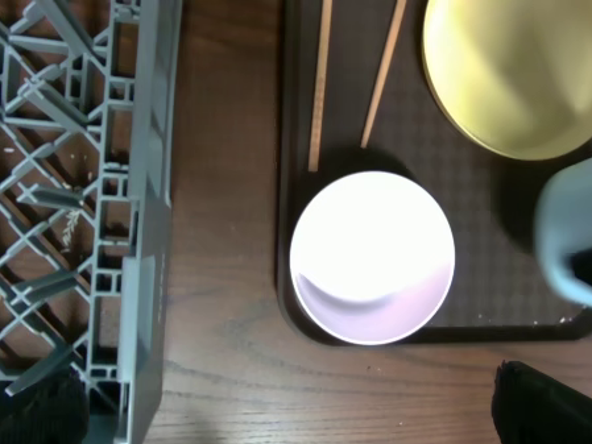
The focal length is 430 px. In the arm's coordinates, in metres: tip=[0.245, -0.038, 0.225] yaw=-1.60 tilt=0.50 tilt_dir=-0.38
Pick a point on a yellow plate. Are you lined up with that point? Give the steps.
Yellow plate: pixel (524, 57)
Going straight down, the gripper lands at: (224, 284)
Offset right in the picture ≈ 0.251 m
Offset up in the picture ≈ 0.191 m
Picture right, in the arm's axes = (cos(yaw), sin(yaw)) = (cos(-1.60), sin(-1.60)) = (-0.029, -1.000)
Picture up, in the arm's axes = (-sin(yaw), cos(yaw)) = (1.000, -0.029)
Move = offset right × picture right + offset up × picture up = 0.251 × (-0.029, -1.000) + 0.191 × (1.000, -0.029) = (0.184, -0.257) m
Goal = tip + move = (0.245, -0.038) + (0.184, -0.257) = (0.429, -0.295) m
Distance to move = √(0.184² + (-0.257)²) = 0.316 m
Lined up (within 0.02 m)? 0.316 ≥ 0.02, so no
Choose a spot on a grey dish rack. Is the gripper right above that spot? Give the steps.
Grey dish rack: pixel (52, 91)
Going straight down, the gripper lands at: (224, 284)
Offset right in the picture ≈ -0.099 m
Offset up in the picture ≈ 0.115 m
Picture right, in the arm's axes = (cos(yaw), sin(yaw)) = (cos(-1.60), sin(-1.60)) = (-0.029, -1.000)
Picture up, in the arm's axes = (-sin(yaw), cos(yaw)) = (1.000, -0.029)
Move = offset right × picture right + offset up × picture up = -0.099 × (-0.029, -1.000) + 0.115 × (1.000, -0.029) = (0.118, 0.096) m
Goal = tip + move = (0.245, -0.038) + (0.118, 0.096) = (0.363, 0.058) m
Distance to move = √(0.118² + 0.096²) = 0.152 m
Lined up (within 0.02 m)? 0.152 ≥ 0.02, so no
